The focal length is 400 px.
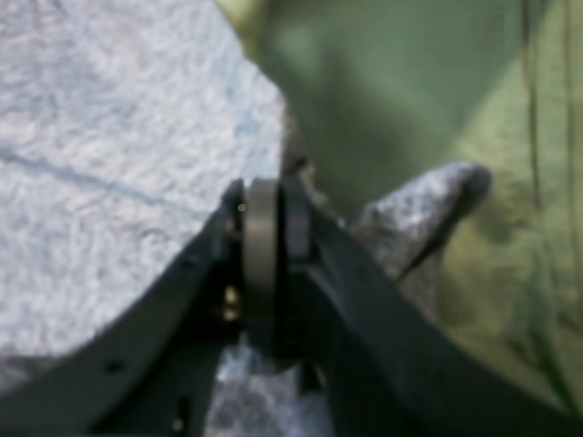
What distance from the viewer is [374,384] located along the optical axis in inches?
2.42

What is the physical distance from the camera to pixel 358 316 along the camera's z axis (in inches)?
2.70

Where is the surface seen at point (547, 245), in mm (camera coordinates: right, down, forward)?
(95, 10, 153)

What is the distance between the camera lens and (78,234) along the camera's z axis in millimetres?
142

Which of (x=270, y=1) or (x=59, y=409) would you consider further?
(x=270, y=1)

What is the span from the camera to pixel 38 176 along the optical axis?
14.9 cm

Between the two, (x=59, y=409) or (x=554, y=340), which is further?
(x=554, y=340)

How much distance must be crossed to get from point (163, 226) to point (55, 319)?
0.165 feet

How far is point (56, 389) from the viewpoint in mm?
51

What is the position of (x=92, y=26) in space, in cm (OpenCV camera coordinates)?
(-8.6, -8.3, 17.1)

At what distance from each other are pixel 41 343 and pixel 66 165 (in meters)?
0.066

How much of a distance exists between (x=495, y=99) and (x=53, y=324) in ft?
0.624

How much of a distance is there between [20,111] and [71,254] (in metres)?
0.067

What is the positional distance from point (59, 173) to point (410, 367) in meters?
0.145

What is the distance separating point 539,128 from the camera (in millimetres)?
165

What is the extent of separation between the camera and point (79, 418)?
0.046 meters

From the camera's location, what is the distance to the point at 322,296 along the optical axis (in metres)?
0.081

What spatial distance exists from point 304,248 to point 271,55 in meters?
0.115

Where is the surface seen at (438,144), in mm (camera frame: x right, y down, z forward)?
(59, -29, 164)

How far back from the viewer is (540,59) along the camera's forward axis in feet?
0.562

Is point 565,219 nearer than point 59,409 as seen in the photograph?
No
